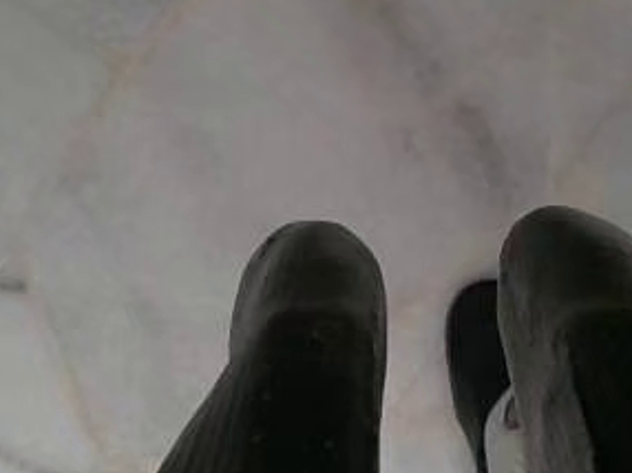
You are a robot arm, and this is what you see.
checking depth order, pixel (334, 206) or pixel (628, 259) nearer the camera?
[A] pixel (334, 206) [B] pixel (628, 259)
[B]
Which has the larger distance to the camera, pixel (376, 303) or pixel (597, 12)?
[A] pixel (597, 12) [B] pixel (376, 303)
[A]
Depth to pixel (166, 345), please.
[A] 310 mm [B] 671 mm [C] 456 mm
[B]
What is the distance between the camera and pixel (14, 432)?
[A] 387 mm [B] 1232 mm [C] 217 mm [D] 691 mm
[D]
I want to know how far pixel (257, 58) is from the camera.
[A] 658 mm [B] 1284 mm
[A]
